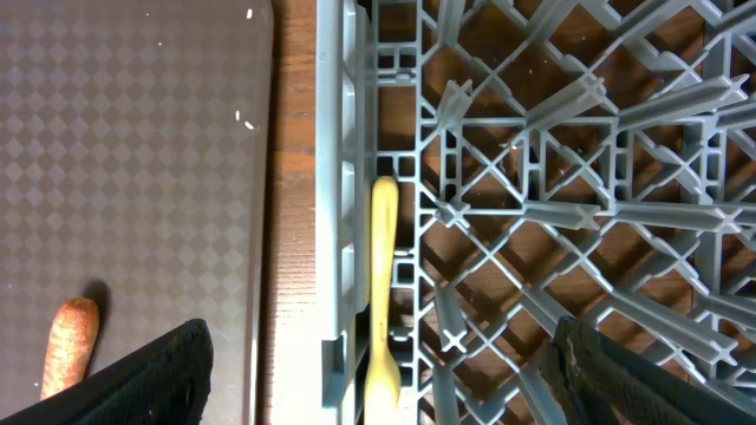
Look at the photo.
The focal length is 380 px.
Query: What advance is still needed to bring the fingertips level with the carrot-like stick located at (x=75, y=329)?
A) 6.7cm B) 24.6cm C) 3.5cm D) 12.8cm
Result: D
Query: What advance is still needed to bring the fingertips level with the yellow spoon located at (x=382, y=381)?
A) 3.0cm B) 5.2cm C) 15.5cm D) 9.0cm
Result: D
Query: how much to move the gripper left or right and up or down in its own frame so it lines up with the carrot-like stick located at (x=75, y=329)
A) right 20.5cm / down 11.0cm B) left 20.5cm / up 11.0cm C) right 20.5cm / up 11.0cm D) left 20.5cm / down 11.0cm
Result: D
